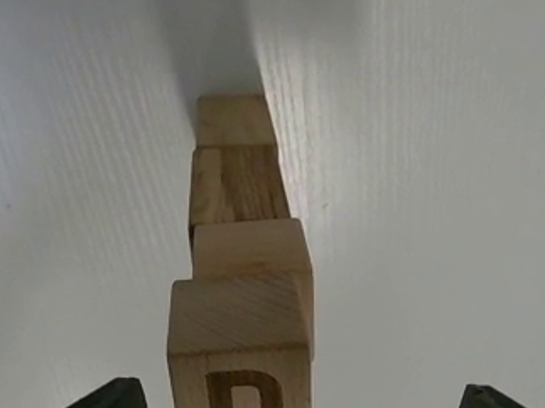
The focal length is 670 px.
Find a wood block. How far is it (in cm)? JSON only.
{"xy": [238, 356], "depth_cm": 13.8}
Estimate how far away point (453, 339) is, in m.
0.38
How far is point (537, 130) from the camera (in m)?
0.31
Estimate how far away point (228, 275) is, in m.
0.16
